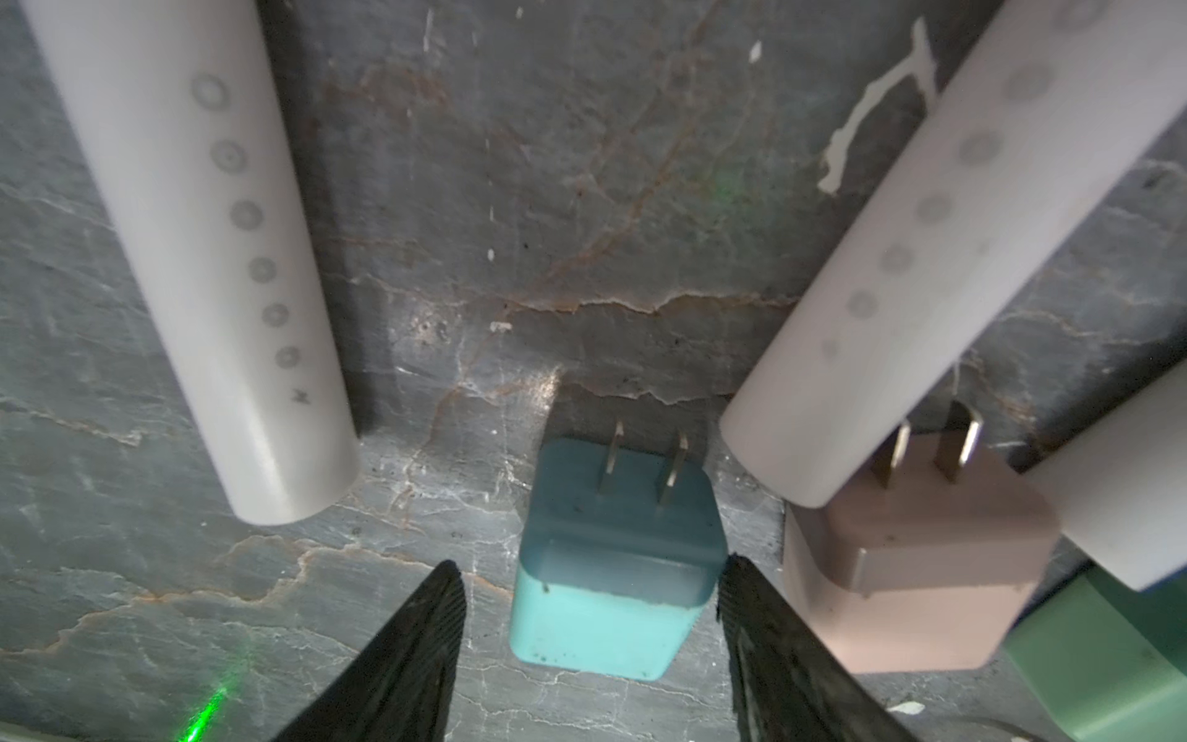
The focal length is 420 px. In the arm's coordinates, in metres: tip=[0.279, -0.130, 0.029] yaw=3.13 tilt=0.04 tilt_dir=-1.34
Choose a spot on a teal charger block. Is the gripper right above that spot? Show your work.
Teal charger block: at (620, 558)
Going straight down, the gripper lands at: (592, 589)
Gap right in the image ≈ 0.005 m
Gap up in the image ≈ 0.019 m
Image right, in the arm's axes = (cos(yaw), sin(yaw)) = (cos(3.13), sin(3.13)) = (-1.000, 0.012)
Image up, in the arm's axes = (-sin(yaw), cos(yaw)) = (-0.012, -1.000)
Move = gap right × image right + gap up × image up = 0.005 × (-1.000, 0.012) + 0.019 × (-0.012, -1.000) = (-0.005, -0.019) m
Target = tip + move = (0.279, -0.130) + (-0.005, -0.019) = (0.274, -0.149) m
Length of the move = √((-0.005)² + (-0.019)²) = 0.01965 m
Lined up (within 0.02 m)? 0.01965 < 0.02, so yes
